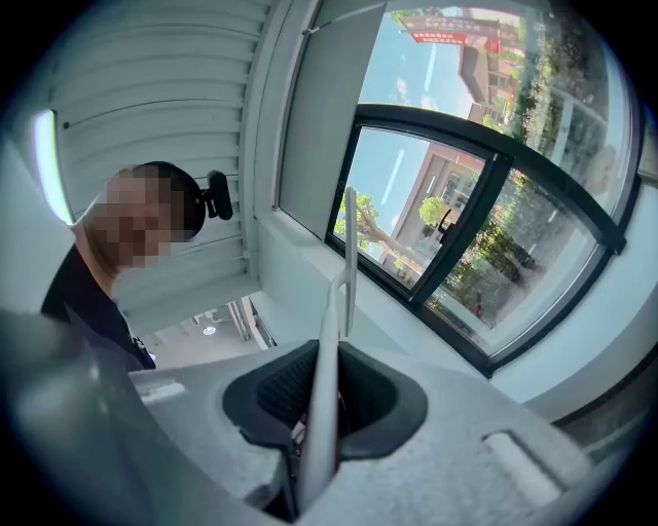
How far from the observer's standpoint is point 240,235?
1688 millimetres

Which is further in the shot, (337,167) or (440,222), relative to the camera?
(337,167)

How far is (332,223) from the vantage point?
42.84 inches

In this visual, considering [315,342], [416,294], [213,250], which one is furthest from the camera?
[213,250]

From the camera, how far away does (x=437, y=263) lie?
0.662 m

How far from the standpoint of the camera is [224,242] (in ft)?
5.257

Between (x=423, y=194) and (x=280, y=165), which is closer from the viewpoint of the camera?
(x=423, y=194)

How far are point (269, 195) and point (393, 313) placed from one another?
1435 mm

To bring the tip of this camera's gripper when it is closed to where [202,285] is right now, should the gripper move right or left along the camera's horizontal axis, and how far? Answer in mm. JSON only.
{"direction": "left", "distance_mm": 1610}

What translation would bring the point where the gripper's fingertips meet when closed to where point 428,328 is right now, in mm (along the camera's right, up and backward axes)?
(538, -291, -621)

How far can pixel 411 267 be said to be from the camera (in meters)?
0.816

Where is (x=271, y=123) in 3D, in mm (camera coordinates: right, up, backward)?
(-480, 1172, -989)

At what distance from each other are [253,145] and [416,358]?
1.873 meters

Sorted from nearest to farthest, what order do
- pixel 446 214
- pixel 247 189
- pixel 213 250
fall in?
1. pixel 446 214
2. pixel 247 189
3. pixel 213 250

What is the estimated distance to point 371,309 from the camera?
759 mm

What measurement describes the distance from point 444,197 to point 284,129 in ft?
4.276

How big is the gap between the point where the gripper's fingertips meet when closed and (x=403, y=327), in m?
0.757

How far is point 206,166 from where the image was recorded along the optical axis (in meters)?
1.044

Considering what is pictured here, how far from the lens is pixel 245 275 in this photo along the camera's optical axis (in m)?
1.993

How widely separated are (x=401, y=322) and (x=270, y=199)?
149.1 centimetres

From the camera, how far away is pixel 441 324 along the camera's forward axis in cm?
71.0

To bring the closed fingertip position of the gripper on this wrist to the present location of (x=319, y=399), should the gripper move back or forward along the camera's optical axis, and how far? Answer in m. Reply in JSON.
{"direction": "back", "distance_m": 0.034}

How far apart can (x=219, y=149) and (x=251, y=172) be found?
1.219 feet

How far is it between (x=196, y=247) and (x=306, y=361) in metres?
1.946

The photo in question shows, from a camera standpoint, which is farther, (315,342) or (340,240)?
(340,240)

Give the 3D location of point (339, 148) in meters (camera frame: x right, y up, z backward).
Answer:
(0.057, 0.667, -0.773)

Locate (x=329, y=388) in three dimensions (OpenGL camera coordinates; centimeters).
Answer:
(0.0, -7.4, -7.9)
